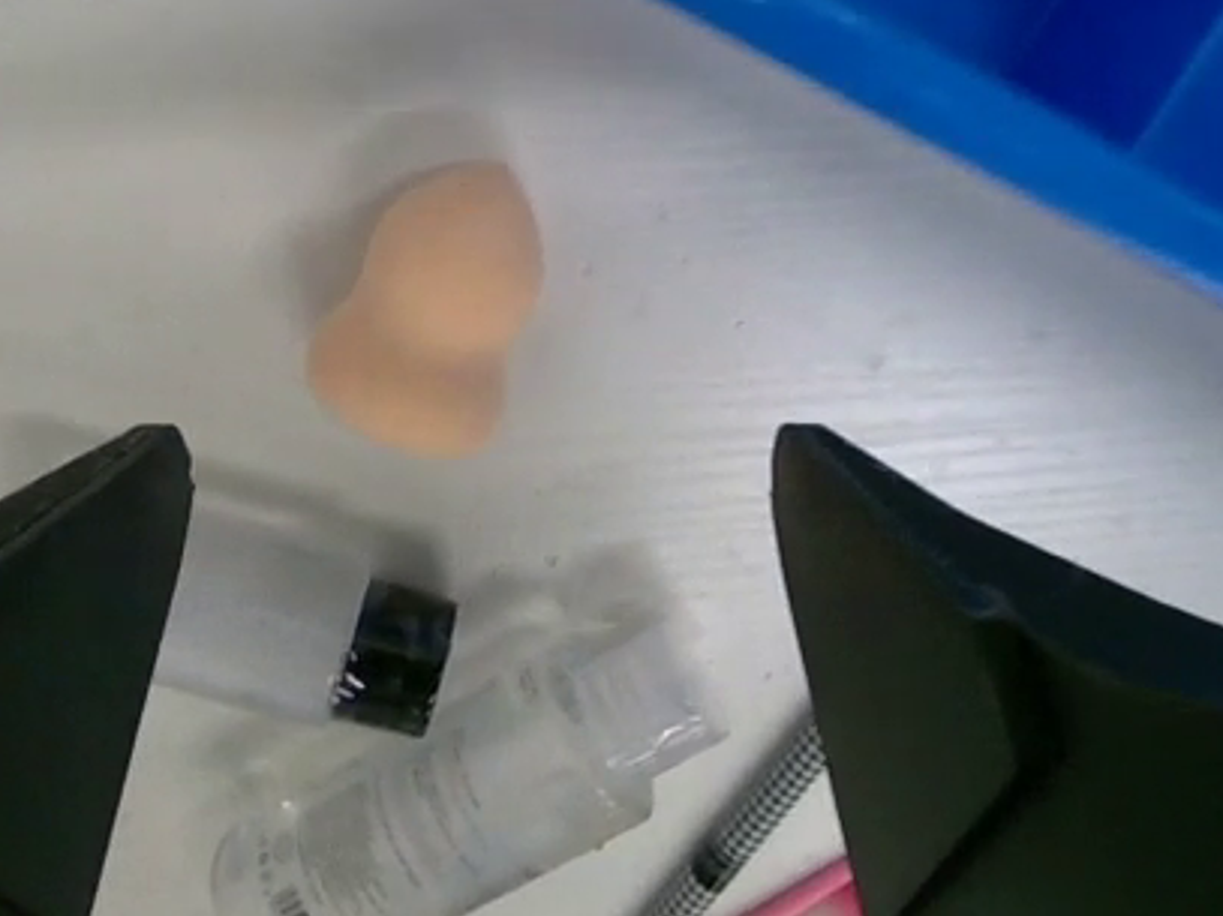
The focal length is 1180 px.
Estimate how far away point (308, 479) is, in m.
0.257
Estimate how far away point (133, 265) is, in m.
0.244
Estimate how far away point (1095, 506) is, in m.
0.250
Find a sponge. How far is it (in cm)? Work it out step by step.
Position in the image: (425, 319)
Endpoints: (383, 443), (477, 161)
Size in the image = √((477 - 383)² + (443 - 161)²) = 297 px
Real size ≈ 5.7 cm
Depth = focal length · real size / size in the image = 1180 · 5.7 / 297 = 22.6 cm
